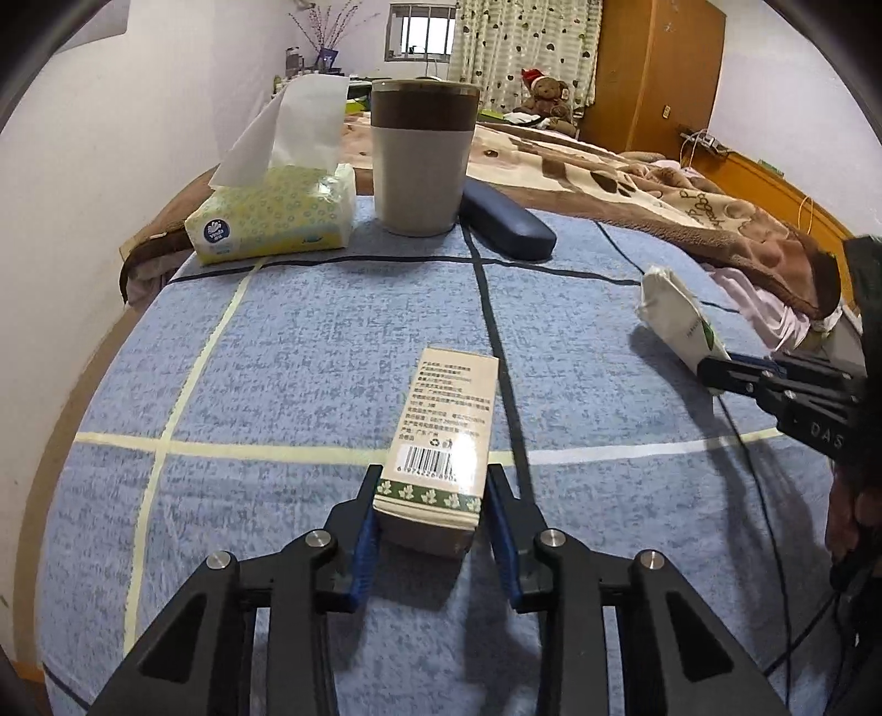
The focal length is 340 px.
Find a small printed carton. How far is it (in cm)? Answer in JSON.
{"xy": [441, 434], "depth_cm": 10.5}
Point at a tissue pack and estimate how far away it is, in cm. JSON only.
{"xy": [274, 216], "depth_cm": 20.8}
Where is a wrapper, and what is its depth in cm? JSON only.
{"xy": [679, 318], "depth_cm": 16.1}
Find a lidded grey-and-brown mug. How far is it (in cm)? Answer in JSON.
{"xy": [420, 158], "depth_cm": 21.4}
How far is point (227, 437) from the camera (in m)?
0.13
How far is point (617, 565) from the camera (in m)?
0.07
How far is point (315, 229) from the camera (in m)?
0.22
